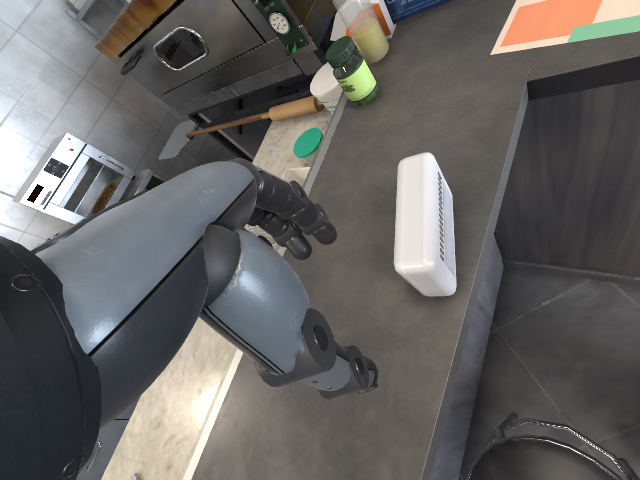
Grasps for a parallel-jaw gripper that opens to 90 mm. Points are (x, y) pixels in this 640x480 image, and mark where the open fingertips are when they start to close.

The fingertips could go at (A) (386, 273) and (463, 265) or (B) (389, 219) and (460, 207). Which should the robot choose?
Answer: B

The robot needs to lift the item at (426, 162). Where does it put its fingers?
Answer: [[389, 227], [458, 210]]

